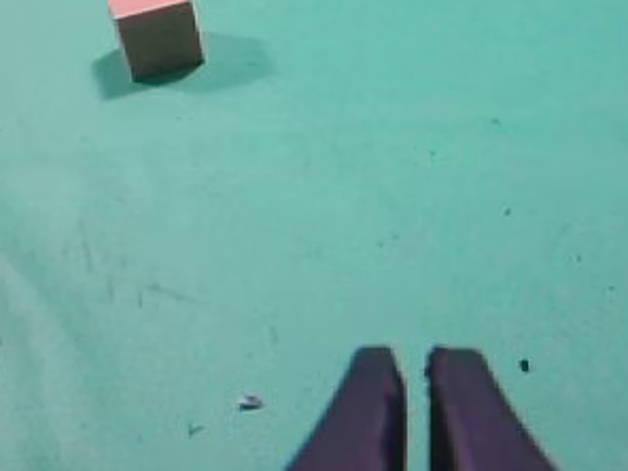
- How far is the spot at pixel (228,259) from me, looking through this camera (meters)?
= 0.323
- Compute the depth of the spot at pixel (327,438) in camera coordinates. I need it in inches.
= 3.7
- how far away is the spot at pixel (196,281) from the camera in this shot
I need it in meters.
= 0.320
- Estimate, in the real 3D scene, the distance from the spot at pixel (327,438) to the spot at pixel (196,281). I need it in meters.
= 0.228
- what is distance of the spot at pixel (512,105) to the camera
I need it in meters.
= 0.359
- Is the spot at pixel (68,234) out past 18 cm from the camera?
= yes
